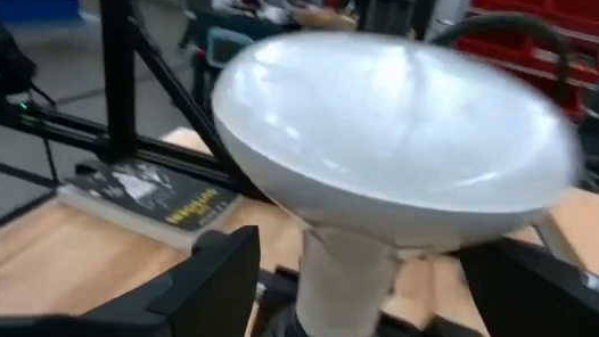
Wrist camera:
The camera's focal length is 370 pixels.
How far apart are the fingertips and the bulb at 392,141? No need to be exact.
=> Around 0.04 m to the bulb at 392,141.
